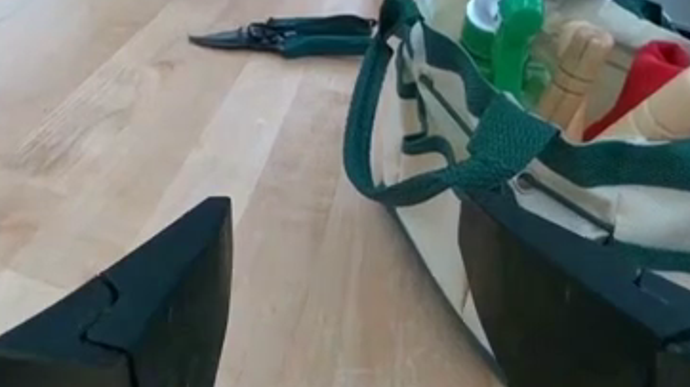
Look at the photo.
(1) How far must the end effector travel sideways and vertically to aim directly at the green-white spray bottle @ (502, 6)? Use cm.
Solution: About 6.9 centimeters to the right and 1.3 centimeters up.
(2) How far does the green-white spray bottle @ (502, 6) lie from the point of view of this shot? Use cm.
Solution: The green-white spray bottle @ (502, 6) sits about 22.5 centimeters away.
